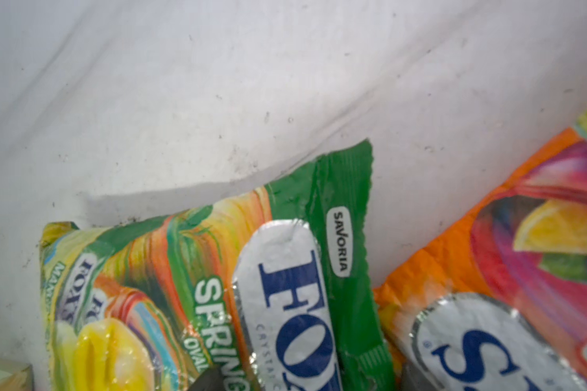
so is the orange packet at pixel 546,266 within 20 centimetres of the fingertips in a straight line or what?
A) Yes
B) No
A
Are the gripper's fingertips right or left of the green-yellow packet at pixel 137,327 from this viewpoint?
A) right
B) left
A
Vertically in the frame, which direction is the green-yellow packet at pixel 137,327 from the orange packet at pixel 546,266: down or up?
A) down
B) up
A
